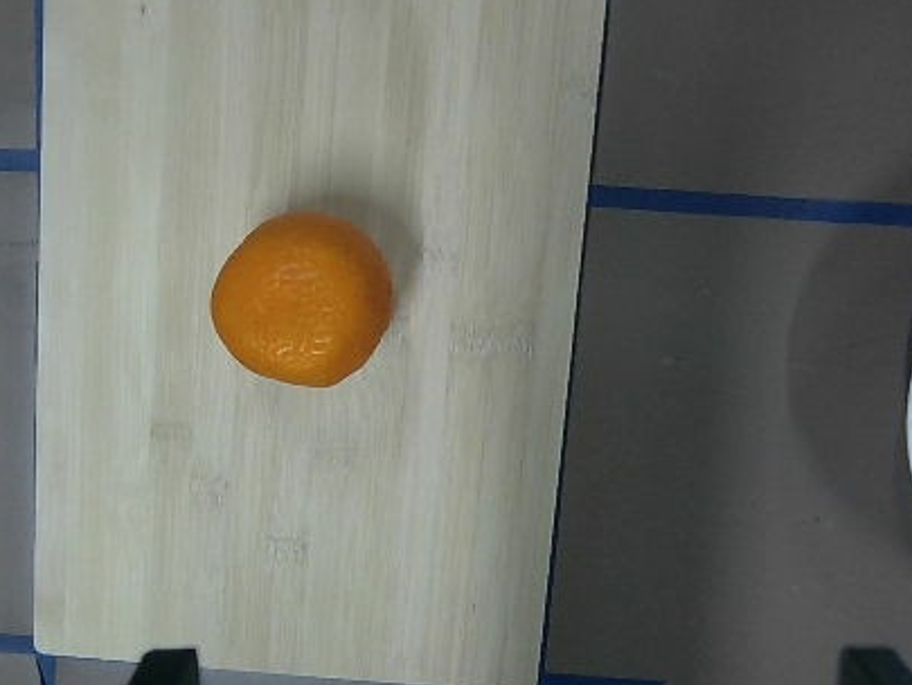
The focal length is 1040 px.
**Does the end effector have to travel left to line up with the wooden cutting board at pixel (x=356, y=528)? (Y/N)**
Y

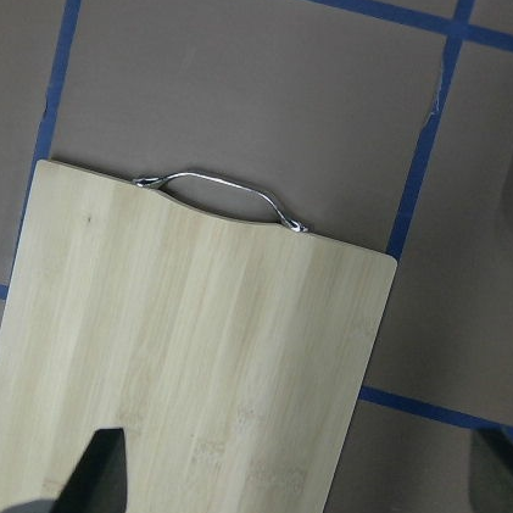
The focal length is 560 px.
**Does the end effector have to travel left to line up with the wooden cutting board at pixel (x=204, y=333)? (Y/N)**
Y

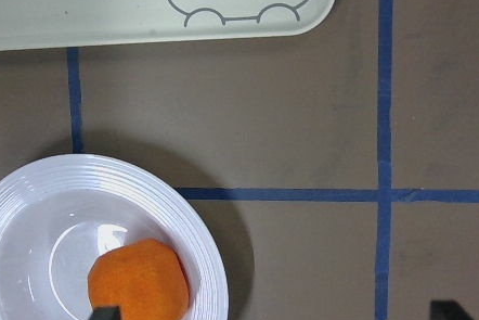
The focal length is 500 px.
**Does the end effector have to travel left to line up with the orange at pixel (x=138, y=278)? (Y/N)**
Y

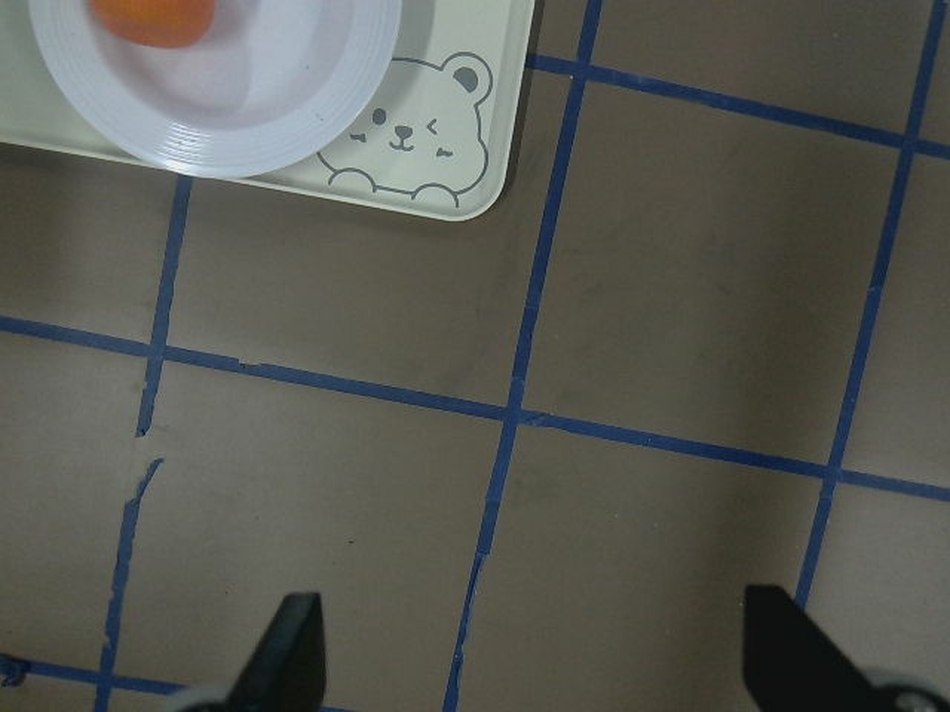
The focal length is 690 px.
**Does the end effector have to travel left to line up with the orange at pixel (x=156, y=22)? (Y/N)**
Y

